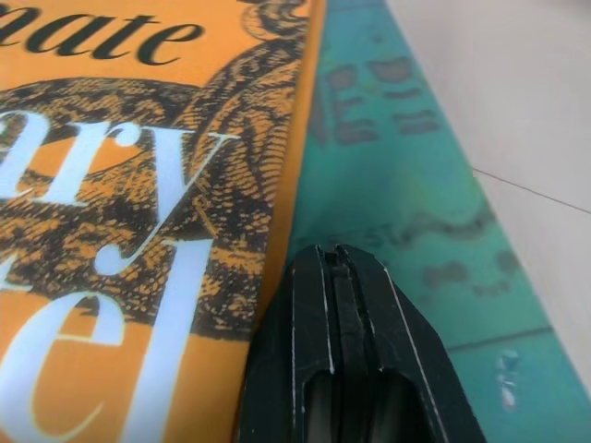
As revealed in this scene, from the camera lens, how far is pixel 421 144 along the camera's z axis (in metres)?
0.12

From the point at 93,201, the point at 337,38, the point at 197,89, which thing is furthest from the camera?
the point at 337,38

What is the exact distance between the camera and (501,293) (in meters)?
0.09

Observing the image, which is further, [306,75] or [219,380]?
[306,75]

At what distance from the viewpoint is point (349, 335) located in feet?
0.21

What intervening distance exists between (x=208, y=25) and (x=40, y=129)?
0.07m

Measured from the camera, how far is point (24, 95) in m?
0.11

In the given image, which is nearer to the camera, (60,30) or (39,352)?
(39,352)

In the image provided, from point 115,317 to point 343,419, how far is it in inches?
2.00

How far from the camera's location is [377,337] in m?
0.06

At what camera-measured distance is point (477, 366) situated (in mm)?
82

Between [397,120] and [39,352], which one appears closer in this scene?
[39,352]

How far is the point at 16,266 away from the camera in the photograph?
83 millimetres

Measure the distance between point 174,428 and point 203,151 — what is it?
6.5cm

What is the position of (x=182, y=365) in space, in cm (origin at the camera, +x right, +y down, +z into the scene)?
(-2.1, 2.9, 7.1)

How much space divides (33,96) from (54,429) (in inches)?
3.68

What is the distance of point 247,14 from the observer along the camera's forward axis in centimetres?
13.1

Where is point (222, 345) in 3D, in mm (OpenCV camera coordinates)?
(-13, 25, 71)

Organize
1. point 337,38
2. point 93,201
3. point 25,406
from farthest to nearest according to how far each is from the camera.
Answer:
point 337,38 > point 93,201 > point 25,406

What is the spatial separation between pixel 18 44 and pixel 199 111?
73mm

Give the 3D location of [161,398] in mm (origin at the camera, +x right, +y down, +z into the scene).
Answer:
(-24, 34, 68)

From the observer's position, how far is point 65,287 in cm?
8.0

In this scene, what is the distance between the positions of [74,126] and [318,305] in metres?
0.09
